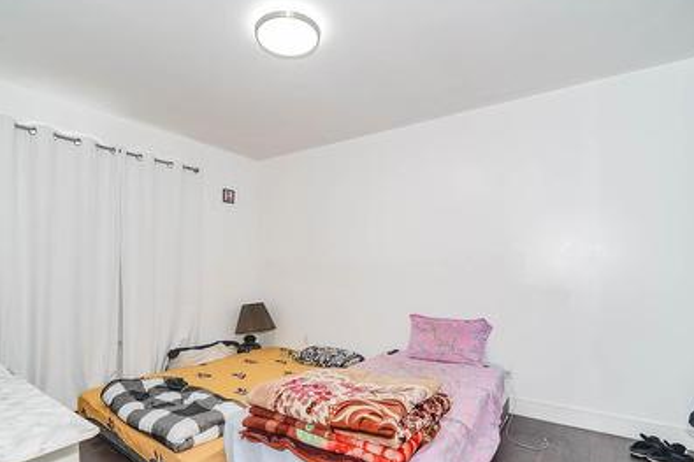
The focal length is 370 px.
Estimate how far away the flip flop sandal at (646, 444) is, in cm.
230.0
